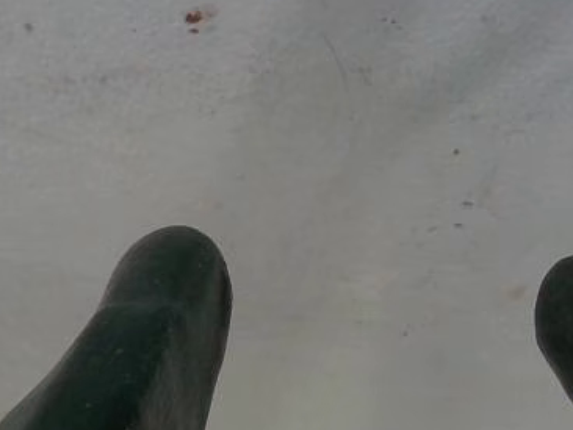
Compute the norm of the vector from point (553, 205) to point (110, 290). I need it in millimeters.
around 351 millimetres
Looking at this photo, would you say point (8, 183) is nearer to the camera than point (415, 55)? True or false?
false
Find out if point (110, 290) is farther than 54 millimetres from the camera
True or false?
true
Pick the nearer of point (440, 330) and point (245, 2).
point (245, 2)
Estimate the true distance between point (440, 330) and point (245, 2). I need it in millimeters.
around 285 millimetres
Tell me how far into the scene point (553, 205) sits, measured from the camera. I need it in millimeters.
around 382 millimetres
